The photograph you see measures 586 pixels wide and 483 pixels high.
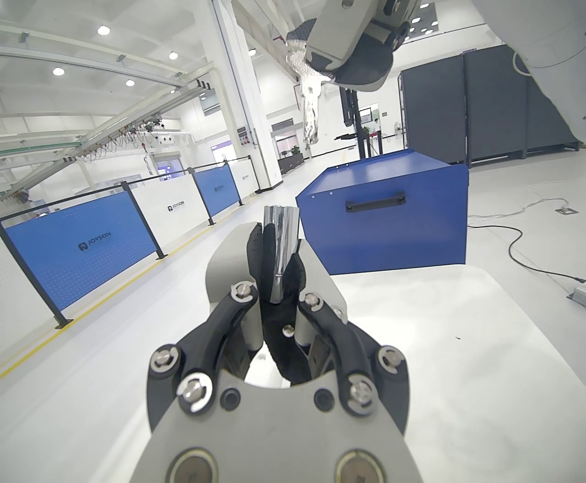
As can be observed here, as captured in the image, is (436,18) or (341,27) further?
(436,18)

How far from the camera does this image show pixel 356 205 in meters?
0.548

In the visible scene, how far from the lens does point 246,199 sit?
239.68 inches

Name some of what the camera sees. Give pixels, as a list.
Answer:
- key (308, 107)

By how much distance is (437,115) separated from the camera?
3088 millimetres

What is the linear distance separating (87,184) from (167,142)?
2.118m

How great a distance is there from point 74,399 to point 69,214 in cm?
201.8

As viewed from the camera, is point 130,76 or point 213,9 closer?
point 213,9

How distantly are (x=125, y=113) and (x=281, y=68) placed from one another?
14.546 feet

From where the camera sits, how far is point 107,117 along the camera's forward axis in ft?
17.574

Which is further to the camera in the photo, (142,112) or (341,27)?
(142,112)

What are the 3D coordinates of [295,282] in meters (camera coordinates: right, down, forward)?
(0.007, 0.018, 0.108)

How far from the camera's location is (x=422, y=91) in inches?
118.55

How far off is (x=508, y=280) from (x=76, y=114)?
773.5 cm

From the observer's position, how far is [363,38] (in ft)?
0.363

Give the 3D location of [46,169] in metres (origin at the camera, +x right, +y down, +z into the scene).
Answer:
(-4.802, -1.573, 4.124)

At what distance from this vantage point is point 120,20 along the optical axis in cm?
349.0

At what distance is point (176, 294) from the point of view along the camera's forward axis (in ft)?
6.787
